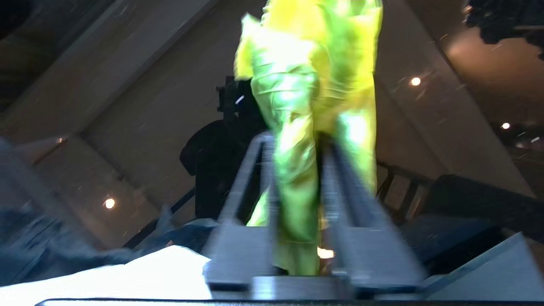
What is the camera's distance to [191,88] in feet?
7.252
